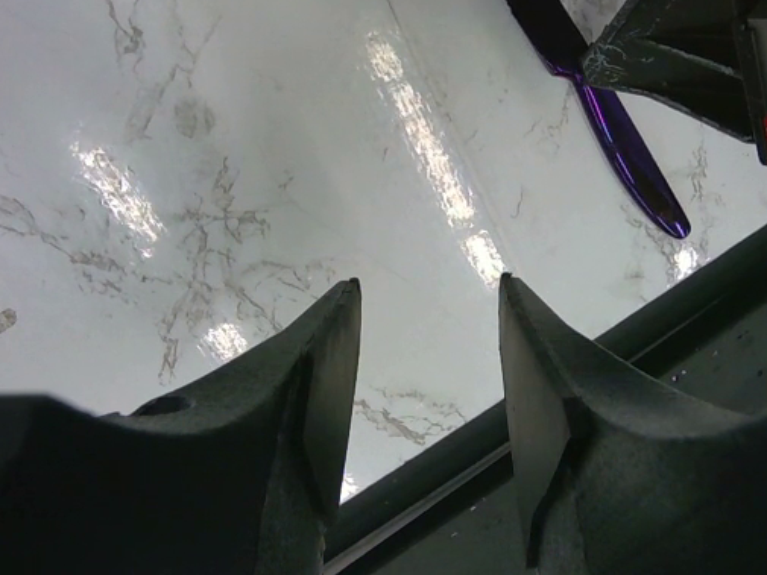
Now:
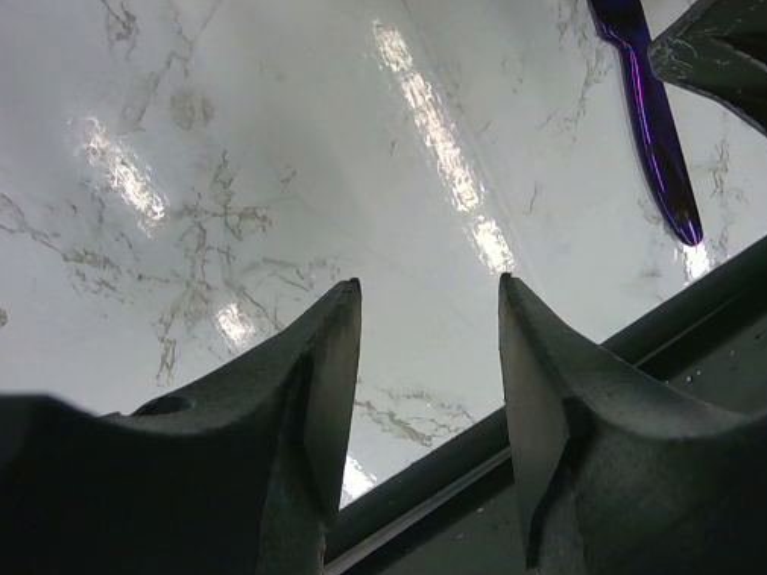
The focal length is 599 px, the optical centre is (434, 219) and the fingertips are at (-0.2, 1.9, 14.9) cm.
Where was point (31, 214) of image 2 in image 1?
[41, 218]
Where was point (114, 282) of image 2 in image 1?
[119, 283]
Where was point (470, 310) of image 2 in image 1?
[460, 310]
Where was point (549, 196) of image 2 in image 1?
[535, 200]
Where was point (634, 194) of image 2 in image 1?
[616, 198]
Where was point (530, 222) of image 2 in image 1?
[517, 225]
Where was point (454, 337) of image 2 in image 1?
[446, 337]
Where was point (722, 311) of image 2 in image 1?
[705, 313]
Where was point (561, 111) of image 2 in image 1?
[544, 119]
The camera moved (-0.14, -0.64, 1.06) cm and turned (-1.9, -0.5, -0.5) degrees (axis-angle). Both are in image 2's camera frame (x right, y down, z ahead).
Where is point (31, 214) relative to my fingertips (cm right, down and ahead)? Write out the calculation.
Match in image 1: (41, 218)
Lens distortion: small
Without the rotation = (41, 218) rotated by (1.9, 0.5, 0.5) degrees = (48, 195)
Shift in y = 195 - 214 = -19 px
Pixels from centre = 195 - 219 = -24 px
Depth = (focal length × move down - pixels from centre × move ahead) / shift = (599 × (-0.64) - (-24) × 1.06) / (-19) = (-383.36 - (-25.44)) / (-19) = -357.92 / (-19) = 18.8 cm
Right of the camera ≈ -12.8 cm
Down from the camera ≈ -0.2 cm
Offset = (right, down, depth) - fingertips = (-12.8, -0.2, 18.8) - (-0.2, 1.9, 14.9) = (-12.6, -2.1, 3.9) cm
If I closed now, would that point be between the fingertips? no
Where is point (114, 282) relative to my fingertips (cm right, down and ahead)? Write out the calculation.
Match in image 1: (119, 283)
Lens distortion: small
Without the rotation = (119, 283) rotated by (1.9, 0.5, 0.5) degrees = (126, 260)
Shift in y = 260 - 282 = -22 px
Pixels from centre = 260 - 219 = 41 px
Depth = (focal length × move down - pixels from centre × move ahead) / shift = (599 × (-0.64) - 41 × 1.06) / (-22) = (-383.36 - 43.46) / (-22) = -426.82 / (-22) = 19.4 cm
Right of the camera = (x - centre x) × depth / focal length = (114 - 434) × 19.4 / 599 = -10.4 cm
Down from the camera = (y - centre y) × depth / focal length = (282 - 219) × 19.4 / 599 = 2.0 cm
Offset = (right, down, depth) - fingertips = (-10.4, 2.0, 19.4) - (-0.2, 1.9, 14.9) = (-10.2, 0.1, 4.5) cm
If I closed now, would that point be between the fingertips? no
